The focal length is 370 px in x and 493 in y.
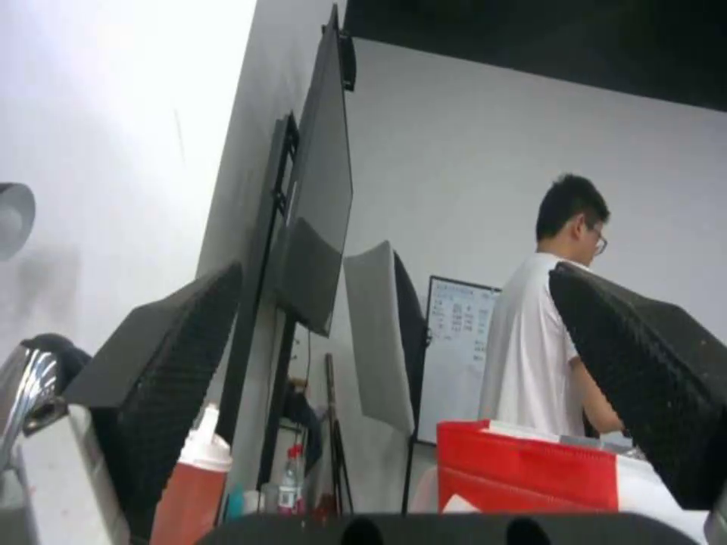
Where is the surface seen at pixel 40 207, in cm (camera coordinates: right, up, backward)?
(-81.2, 12.1, -91.2)

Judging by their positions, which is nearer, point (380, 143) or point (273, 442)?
point (273, 442)

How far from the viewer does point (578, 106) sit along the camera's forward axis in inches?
126.31

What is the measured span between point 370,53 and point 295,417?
8.468 ft

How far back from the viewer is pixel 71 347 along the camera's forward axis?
2.487 ft

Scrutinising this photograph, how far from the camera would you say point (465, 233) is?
3.041 meters

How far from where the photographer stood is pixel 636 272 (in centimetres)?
295.3

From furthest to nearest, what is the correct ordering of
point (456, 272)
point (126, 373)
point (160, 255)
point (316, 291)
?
1. point (456, 272)
2. point (316, 291)
3. point (160, 255)
4. point (126, 373)

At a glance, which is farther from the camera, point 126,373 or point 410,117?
point 410,117

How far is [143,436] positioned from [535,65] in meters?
3.833

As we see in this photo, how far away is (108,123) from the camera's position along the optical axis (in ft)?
3.099

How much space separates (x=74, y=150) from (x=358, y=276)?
50.09 inches

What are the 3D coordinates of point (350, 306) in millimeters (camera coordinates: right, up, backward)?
(-86, -145, -2068)

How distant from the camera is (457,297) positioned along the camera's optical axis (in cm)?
263.7

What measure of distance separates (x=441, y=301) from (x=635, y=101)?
2.293m

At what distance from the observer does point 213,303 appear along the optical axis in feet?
0.322

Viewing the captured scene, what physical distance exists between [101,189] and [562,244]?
1.282m

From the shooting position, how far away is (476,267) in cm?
299.0

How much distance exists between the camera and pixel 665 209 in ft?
9.956

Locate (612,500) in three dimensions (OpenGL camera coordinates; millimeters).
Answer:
(134, -94, -199)

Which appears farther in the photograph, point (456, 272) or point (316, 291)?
point (456, 272)

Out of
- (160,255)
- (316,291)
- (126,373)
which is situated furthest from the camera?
(316,291)

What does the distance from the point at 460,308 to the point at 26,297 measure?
2.299 m
